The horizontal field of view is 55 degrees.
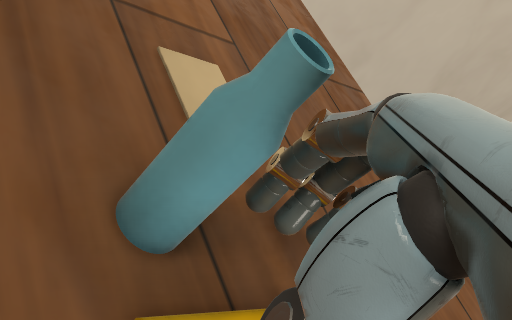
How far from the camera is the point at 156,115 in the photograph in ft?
0.928

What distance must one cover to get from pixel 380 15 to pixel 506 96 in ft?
4.605

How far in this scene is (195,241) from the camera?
0.784ft

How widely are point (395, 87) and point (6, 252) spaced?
2050mm

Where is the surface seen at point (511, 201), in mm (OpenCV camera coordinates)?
(41, 7, 78)

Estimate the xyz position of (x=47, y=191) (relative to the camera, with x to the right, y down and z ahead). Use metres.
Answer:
(-0.086, 0.013, 0.201)

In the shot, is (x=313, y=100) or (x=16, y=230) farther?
(x=313, y=100)

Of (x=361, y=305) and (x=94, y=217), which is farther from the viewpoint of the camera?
(x=94, y=217)

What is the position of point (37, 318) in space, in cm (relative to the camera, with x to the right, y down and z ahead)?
(-7.4, 5.4, 16.6)

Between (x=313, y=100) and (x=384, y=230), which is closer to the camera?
(x=384, y=230)

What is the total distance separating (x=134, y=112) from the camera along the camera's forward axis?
271 mm

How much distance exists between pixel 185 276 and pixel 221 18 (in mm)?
281

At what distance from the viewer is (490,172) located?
88 mm

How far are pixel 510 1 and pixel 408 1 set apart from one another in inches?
21.46

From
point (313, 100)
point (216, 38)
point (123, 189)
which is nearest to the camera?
point (123, 189)

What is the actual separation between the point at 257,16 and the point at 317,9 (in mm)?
1046

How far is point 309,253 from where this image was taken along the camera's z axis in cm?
11.8

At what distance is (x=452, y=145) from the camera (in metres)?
0.103

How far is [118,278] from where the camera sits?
197 millimetres

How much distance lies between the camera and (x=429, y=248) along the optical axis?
101 mm

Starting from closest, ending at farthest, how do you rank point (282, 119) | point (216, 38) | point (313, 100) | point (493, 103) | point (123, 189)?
point (282, 119) → point (123, 189) → point (216, 38) → point (313, 100) → point (493, 103)

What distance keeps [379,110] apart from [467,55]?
2.176m

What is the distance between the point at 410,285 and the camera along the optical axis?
4.00 inches
